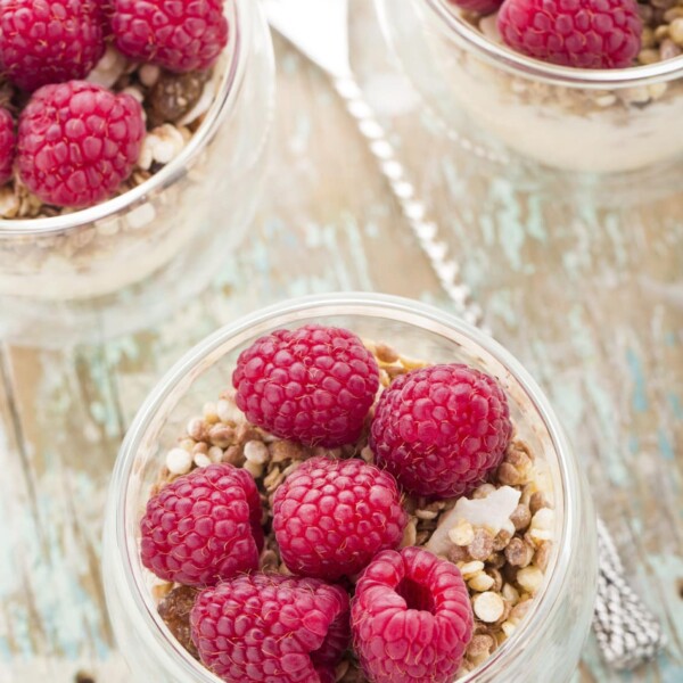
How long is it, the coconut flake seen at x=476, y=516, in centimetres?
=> 1.7 centimetres
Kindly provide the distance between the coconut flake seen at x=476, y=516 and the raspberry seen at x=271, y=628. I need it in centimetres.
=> 3.8 centimetres
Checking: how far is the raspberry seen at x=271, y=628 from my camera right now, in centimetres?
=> 26.6 centimetres
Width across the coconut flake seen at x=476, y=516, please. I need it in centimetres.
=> 0.7 centimetres
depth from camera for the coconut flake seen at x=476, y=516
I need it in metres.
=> 0.284 metres
